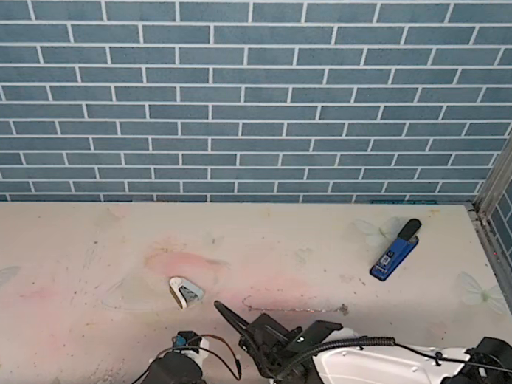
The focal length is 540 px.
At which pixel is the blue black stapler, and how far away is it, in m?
(389, 262), 1.103 m
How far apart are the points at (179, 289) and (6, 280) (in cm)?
35.8
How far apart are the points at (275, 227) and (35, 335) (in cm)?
55.3
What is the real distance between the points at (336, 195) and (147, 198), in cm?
44.0
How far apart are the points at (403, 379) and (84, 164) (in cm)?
84.6
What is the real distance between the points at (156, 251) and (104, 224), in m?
0.15
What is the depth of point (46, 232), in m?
1.19
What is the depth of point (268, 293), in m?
1.09
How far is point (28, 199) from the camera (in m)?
1.26
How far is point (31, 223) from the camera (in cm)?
121.3
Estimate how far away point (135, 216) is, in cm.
122.5
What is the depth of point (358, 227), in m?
1.21
